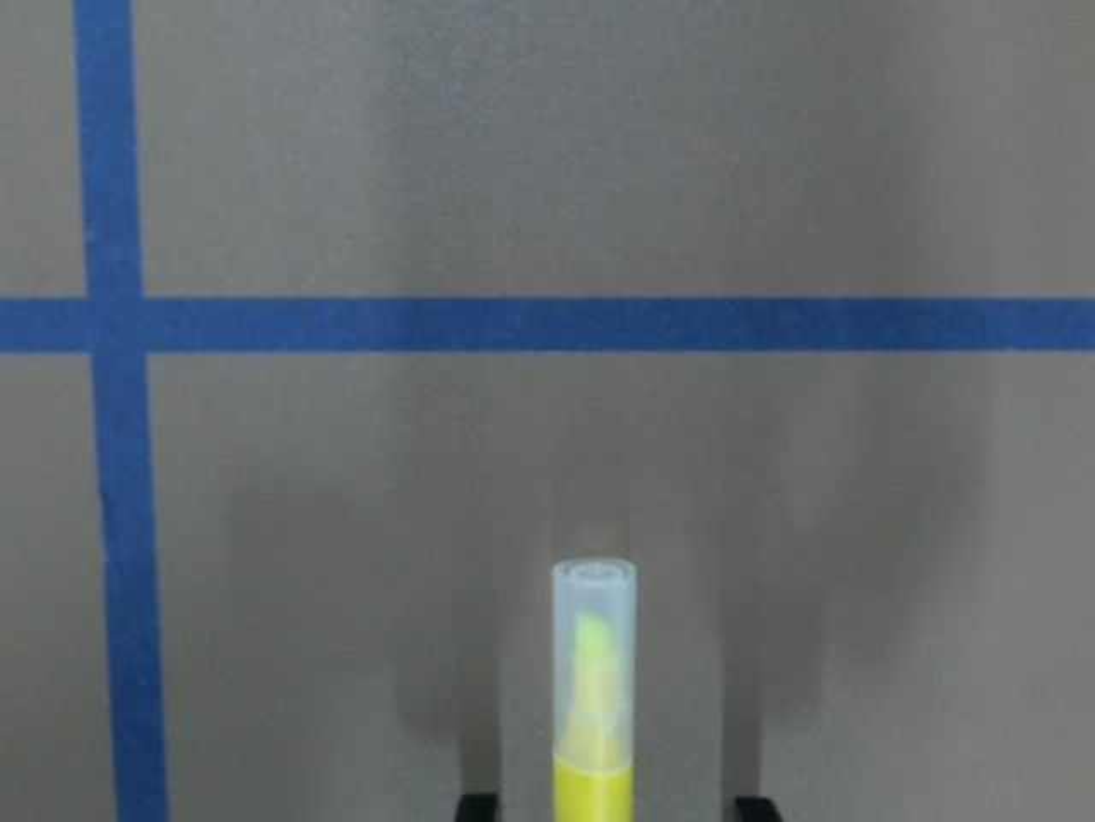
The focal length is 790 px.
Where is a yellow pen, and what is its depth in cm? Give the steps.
Pixel: (591, 589)
Edges: (555, 690), (633, 690)
Span in the image = 633 − 555 = 78 px
Actual span ≈ 1.5 cm
Distance from the camera = focal length × actual span / span in the image = 790 × 1.5 / 78 = 15.2 cm
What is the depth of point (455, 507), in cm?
15.1
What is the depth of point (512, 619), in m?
0.154
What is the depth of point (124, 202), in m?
0.142
